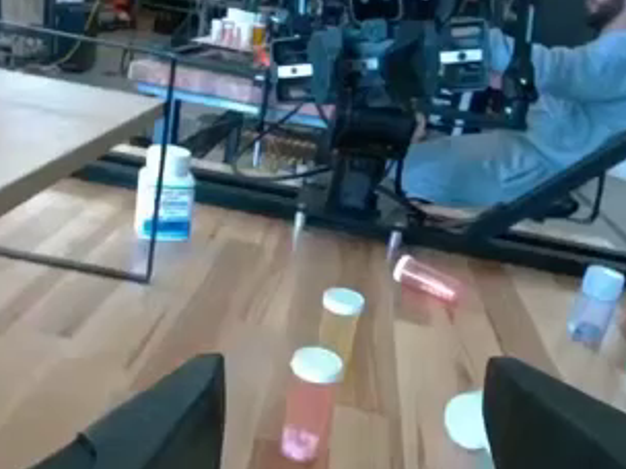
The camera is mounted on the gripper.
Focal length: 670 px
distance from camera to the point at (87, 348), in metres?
Close to 0.427m.
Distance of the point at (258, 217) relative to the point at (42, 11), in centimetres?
Around 303.3cm.
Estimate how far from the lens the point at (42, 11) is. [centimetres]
About 328.3cm.
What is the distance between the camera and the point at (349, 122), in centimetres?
I'd estimate 71.0cm.
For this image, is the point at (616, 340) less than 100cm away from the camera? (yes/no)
Yes
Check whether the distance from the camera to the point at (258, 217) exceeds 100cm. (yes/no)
No
